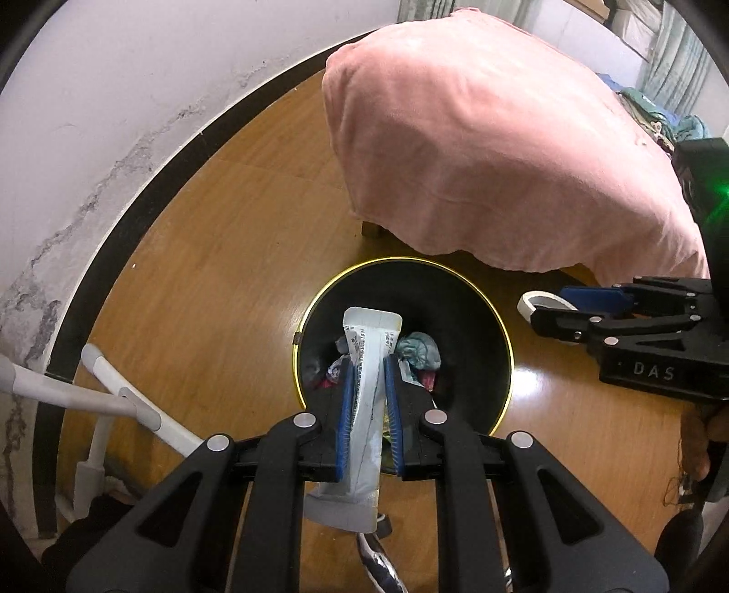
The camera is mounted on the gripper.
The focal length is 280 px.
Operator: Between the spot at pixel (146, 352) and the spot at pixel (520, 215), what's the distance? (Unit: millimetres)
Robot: 714
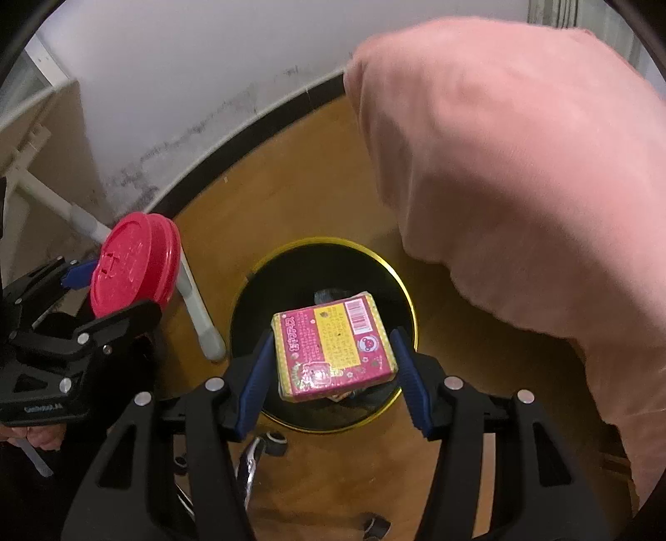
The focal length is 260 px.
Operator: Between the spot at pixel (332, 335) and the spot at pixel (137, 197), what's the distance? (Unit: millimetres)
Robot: 869
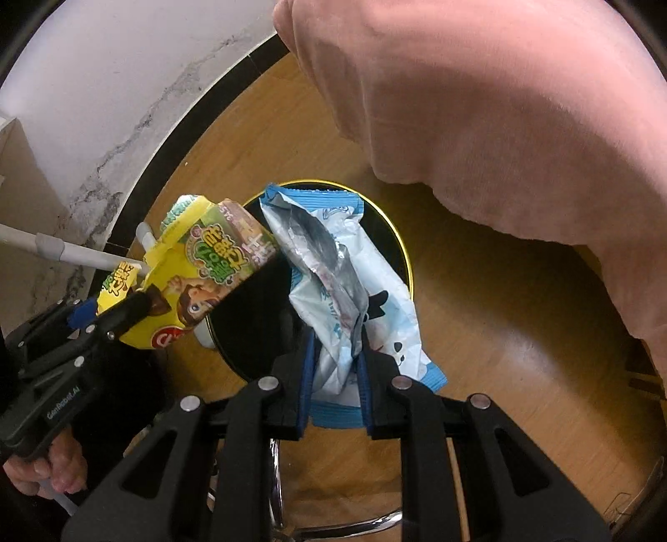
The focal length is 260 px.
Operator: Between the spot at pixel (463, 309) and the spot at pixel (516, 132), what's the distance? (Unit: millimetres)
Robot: 372
